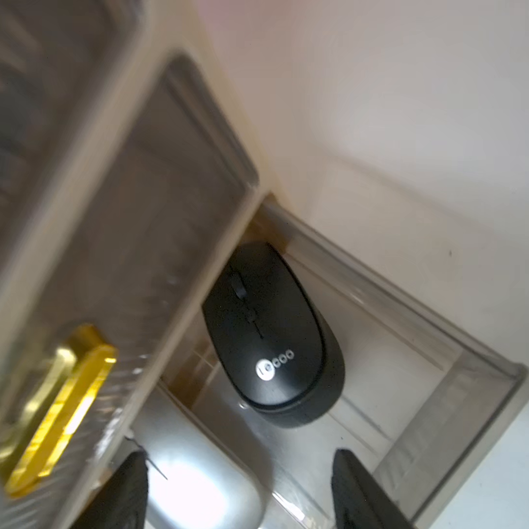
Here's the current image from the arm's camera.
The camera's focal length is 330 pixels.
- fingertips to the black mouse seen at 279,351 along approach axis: 7 cm
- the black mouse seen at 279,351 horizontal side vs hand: right
